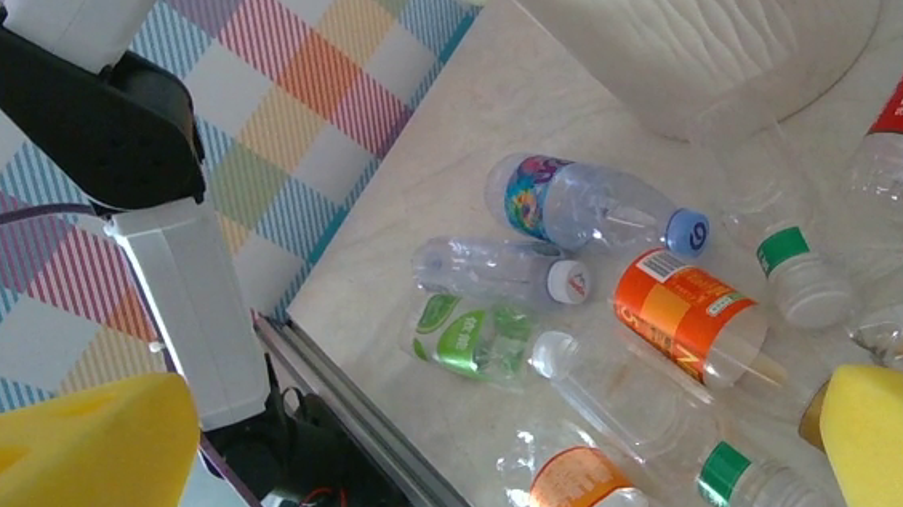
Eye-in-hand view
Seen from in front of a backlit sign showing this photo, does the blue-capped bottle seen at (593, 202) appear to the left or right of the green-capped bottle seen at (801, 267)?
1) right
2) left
2) left

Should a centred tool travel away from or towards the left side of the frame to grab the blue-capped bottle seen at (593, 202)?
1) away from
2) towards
1) away from

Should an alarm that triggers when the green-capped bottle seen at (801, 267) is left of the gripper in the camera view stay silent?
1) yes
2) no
1) yes

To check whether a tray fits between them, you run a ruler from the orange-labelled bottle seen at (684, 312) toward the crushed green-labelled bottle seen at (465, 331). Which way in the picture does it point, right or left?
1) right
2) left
2) left

